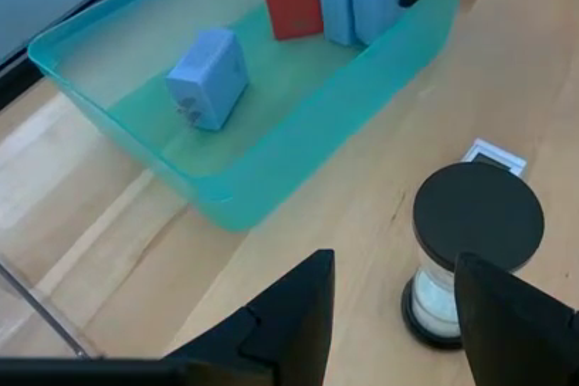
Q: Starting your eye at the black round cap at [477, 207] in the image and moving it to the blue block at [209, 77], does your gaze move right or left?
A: Left
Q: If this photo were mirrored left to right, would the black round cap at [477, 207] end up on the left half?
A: Yes
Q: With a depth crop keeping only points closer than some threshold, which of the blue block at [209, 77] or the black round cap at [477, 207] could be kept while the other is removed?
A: The black round cap
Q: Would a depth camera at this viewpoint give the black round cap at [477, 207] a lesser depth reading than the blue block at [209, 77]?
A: Yes
